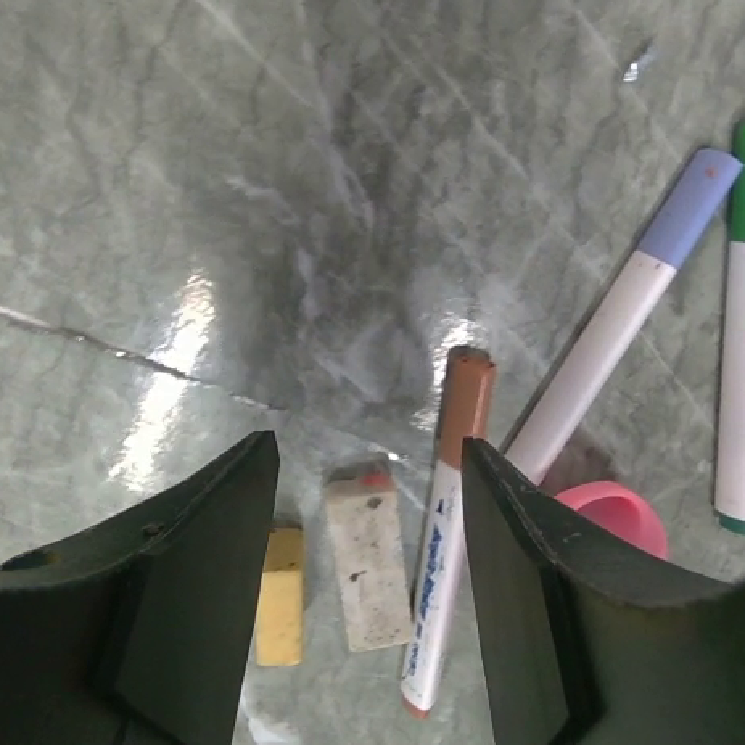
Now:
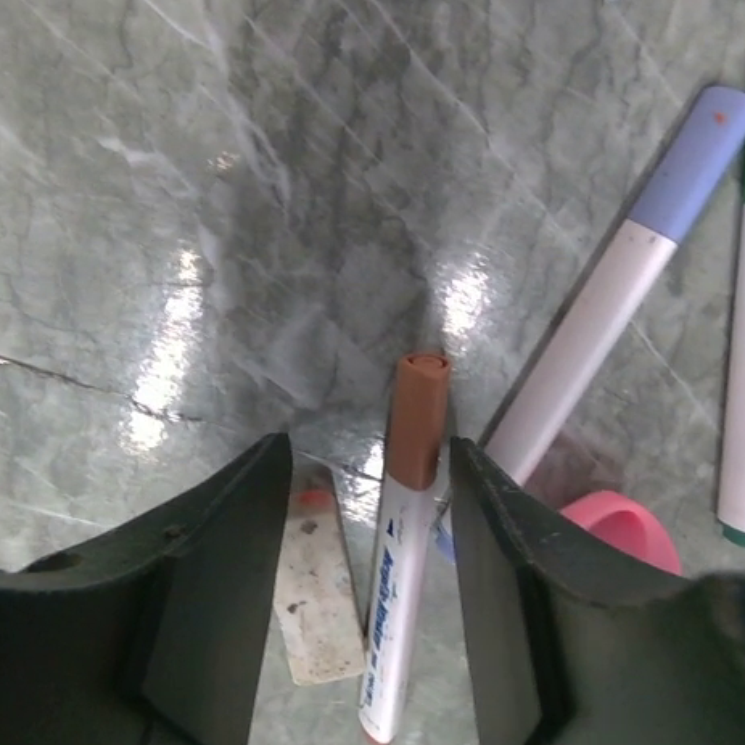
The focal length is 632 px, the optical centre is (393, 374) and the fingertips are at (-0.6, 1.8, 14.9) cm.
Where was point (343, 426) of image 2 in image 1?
[403, 418]
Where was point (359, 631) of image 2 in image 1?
[408, 602]
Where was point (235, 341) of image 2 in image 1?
[319, 343]
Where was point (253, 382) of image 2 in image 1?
[331, 378]
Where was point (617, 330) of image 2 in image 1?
[626, 341]
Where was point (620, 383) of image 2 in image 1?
[633, 387]
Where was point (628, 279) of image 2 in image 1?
[637, 298]
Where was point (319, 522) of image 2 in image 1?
[383, 498]
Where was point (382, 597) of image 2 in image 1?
[429, 571]
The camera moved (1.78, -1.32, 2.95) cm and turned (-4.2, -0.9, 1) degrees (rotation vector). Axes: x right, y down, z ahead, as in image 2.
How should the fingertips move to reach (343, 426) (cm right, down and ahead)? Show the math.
Same point in image 1: (403, 418)
Lens distortion: small
Corrected for the turn = (403, 418) rotated by (4.2, 0.9, -1) degrees = (413, 371)
Disparity in x = 413 - 343 = 70 px
Pixels from centre = 413 - 393 = 20 px
Depth = (focal length * move right - pixels from centre * move ahead) / disparity = (632 * 1.78 - 20 * 2.95) / 70 = (1124.96 - 59) / 70 = 1065.96 / 70 = 15.2 cm
Right of the camera = (x - centre x) * depth / focal length = (343 - 393) * 15.2 / 632 = -1.2 cm
Down from the camera = (y - centre y) * depth / focal length = (426 - 374) * 15.2 / 632 = 1.3 cm
Offset = (right, down, depth) - fingertips = (-1.2, 1.3, 15.2) - (-0.6, 1.8, 14.9) = (-0.6, -0.5, 0.3) cm
If I closed now, would that point be between the fingertips? yes
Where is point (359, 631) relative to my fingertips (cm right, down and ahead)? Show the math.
Same point in image 1: (408, 602)
Lens distortion: small
Corrected for the turn = (408, 602) rotated by (4.2, 0.9, -1) degrees = (421, 551)
Disparity in y = 551 - 631 = -80 px
Pixels from centre = 551 - 374 = 177 px
Depth = (focal length * move down - pixels from centre * move ahead) / disparity = (632 * (-1.32) - 177 * 2.95) / (-80) = (-834.24 - 522.15) / (-80) = -1356.39 / (-80) = 17.0 cm
Right of the camera = (x - centre x) * depth / focal length = (359 - 393) * 17.0 / 632 = -0.9 cm
Down from the camera = (y - centre y) * depth / focal length = (631 - 374) * 17.0 / 632 = 6.9 cm
Offset = (right, down, depth) - fingertips = (-0.9, 6.9, 17.0) - (-0.6, 1.8, 14.9) = (-0.3, 5.1, 2.1) cm
If I closed now, would that point be between the fingertips? no
